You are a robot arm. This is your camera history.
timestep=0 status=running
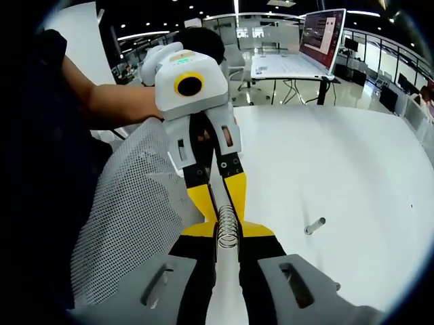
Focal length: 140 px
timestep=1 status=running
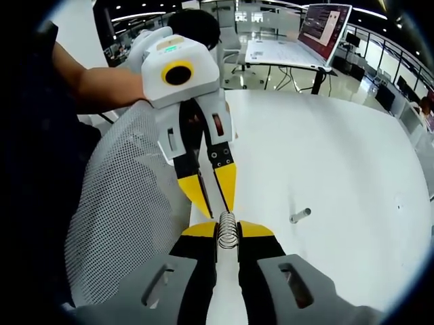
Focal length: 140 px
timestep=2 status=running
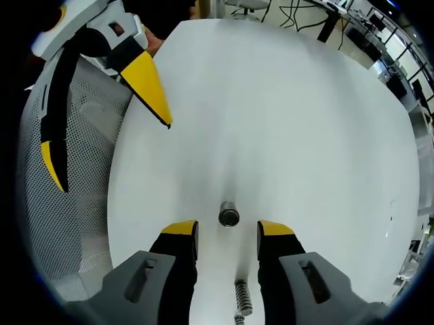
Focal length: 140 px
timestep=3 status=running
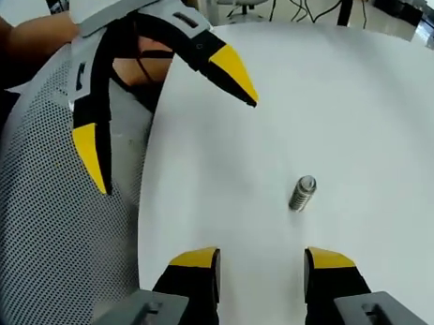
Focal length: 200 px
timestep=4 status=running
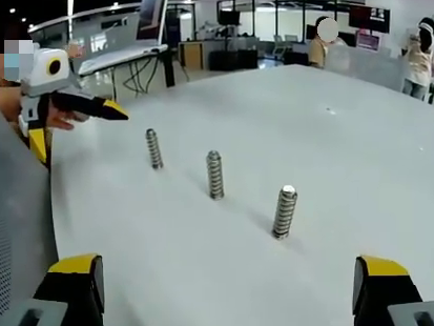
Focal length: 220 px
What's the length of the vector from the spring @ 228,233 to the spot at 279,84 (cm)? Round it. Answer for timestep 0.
Roughly 289 cm in a straight line.
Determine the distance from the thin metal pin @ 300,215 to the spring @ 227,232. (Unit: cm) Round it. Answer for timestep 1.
That's roughly 13 cm.
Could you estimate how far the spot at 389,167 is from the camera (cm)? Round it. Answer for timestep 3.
Its depth is about 17 cm.
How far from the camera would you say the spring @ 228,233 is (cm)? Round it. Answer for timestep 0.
The spring @ 228,233 sits about 11 cm away.
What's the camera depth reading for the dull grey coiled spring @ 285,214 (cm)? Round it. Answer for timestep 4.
Close to 19 cm.
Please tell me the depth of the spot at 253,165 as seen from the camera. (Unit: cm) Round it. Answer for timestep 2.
It's roughly 16 cm from the lens.
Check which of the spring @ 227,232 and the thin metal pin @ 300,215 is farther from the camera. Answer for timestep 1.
Probably the thin metal pin.
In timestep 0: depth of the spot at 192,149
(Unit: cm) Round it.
Looks like 15 cm.
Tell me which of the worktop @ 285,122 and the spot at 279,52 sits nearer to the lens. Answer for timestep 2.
Going with the worktop @ 285,122.
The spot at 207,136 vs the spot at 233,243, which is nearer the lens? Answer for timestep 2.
The spot at 233,243 is the nearer one.
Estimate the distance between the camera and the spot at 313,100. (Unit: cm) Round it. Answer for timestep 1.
I'd estimate 42 cm.
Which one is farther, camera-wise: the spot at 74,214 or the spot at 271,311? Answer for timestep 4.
The spot at 74,214 is more distant.
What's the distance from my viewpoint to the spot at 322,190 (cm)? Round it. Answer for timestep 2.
Around 15 cm.
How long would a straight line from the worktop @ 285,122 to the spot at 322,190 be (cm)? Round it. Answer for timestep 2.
Around 10 cm.
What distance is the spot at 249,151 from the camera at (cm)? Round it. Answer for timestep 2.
Roughly 17 cm from the viewpoint.
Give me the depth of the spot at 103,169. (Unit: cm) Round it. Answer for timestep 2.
17 cm, roughly.
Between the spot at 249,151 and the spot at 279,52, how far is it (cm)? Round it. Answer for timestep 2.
roughly 22 cm
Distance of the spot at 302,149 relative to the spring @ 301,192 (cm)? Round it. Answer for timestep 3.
The distance is about 9 cm.
